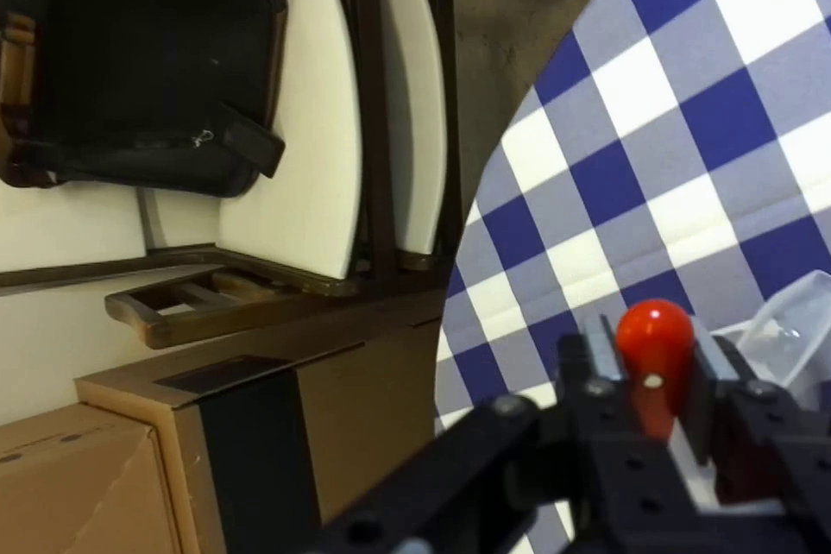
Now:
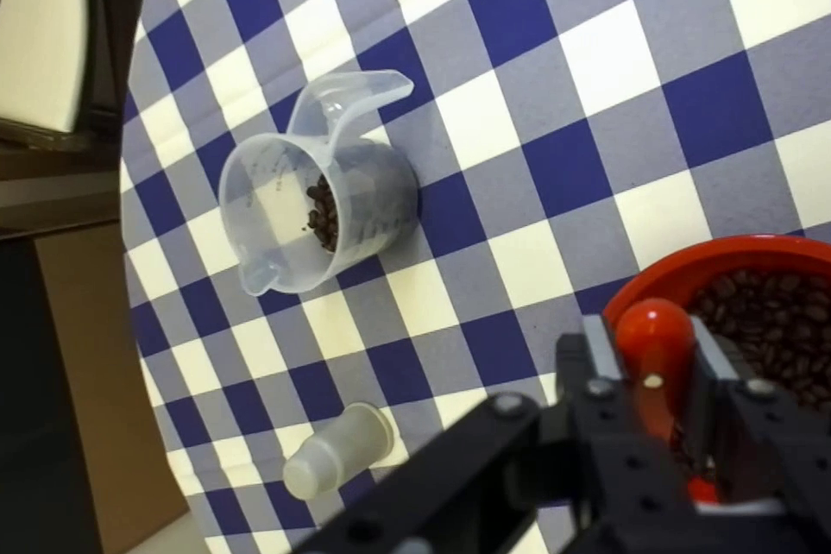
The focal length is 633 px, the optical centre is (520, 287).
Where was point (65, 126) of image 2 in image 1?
[340, 274]
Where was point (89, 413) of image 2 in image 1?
hidden
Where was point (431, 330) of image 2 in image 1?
hidden
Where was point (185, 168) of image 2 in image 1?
[513, 345]
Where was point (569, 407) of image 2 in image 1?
on the gripper
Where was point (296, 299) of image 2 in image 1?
hidden
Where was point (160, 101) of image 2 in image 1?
[491, 280]
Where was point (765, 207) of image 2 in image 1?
out of view
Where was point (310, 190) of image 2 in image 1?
hidden
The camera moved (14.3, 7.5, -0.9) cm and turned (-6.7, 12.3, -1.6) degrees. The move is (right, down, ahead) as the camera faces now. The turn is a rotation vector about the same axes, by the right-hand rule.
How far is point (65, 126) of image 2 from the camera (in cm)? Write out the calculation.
Same point in image 1: (340, 274)
Lens distortion: small
With the camera's turn undone = (340, 274) rotated by (6.7, -12.3, 1.6) degrees = (180, 187)
Parallax in x = 180 - 65 = 115 px
Pixels from centre = 180 - 520 = -340 px
Depth = (focal length * move right - pixels from centre * move ahead) / parallax = (633 * 14.3 - (-340) * (-0.9)) / 115 = (9051.9 - 306) / 115 = 8745.9 / 115 = 76.1 cm
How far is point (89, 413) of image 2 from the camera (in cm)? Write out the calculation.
Same point in image 1: hidden, so can't triangulate
Depth by eye: about 100.0 cm
